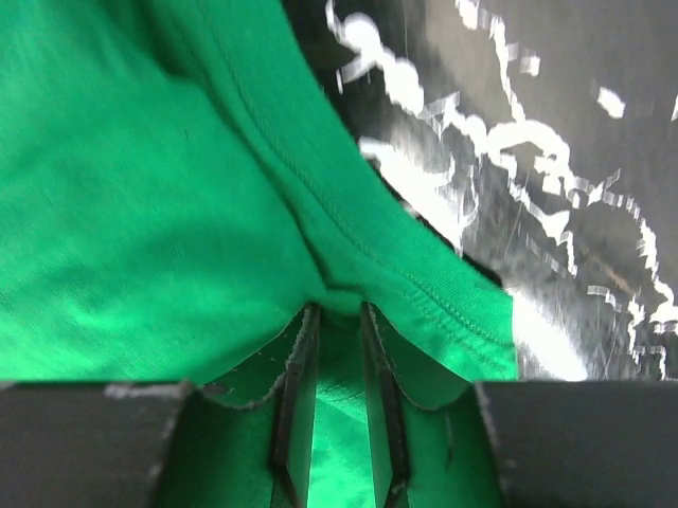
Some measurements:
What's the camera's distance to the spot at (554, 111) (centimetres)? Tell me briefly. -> The distance from the camera to the spot at (554, 111) is 12.0 centimetres.
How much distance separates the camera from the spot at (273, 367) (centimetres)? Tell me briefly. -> From the lens, the spot at (273, 367) is about 8.8 centimetres away.
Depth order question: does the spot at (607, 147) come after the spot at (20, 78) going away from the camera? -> yes
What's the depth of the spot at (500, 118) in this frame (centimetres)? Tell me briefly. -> The spot at (500, 118) is at a depth of 12.0 centimetres.
